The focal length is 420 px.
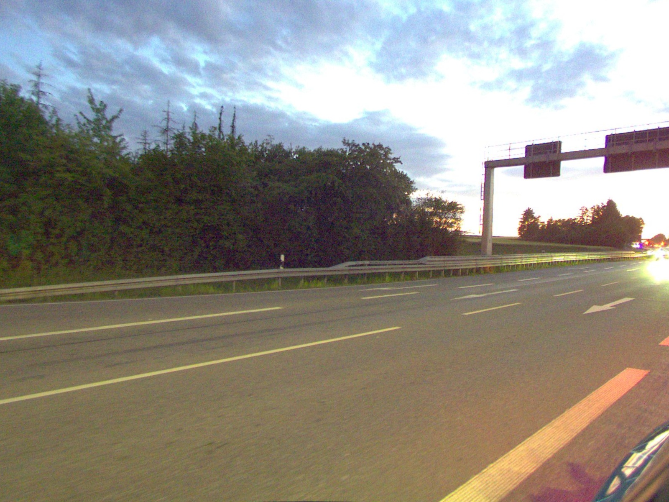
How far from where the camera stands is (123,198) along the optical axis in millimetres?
16578

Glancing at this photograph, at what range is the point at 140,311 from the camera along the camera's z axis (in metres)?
9.51

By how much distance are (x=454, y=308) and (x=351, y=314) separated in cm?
275

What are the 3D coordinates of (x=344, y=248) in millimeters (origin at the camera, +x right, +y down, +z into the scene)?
(539, -162, 24029)

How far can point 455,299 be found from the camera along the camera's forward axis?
12.4m

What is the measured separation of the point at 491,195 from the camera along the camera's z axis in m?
30.3

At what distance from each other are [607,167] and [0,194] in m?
31.6

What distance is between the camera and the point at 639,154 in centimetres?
2523

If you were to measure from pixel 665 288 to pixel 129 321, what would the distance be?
18.4 meters

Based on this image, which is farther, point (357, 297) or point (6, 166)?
point (6, 166)

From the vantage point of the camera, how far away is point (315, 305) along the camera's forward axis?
35.7 feet

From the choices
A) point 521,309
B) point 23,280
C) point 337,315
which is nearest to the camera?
point 337,315

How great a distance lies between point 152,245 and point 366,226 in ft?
40.4

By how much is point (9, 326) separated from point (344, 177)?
18796 millimetres

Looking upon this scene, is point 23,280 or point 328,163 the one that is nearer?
point 23,280

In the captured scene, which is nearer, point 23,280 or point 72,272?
point 23,280

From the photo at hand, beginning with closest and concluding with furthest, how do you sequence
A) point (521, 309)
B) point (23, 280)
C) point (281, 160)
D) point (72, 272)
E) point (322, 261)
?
point (521, 309) → point (23, 280) → point (72, 272) → point (322, 261) → point (281, 160)

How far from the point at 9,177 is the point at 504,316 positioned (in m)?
17.3

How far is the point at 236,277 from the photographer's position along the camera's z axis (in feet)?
49.0

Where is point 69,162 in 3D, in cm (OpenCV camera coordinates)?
(-1026, -331, 1545)

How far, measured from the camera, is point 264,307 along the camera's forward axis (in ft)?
33.9

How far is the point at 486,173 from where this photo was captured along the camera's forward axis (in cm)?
3075

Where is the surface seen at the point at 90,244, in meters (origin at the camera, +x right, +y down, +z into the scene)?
(-10.01, -0.23, 16.47)
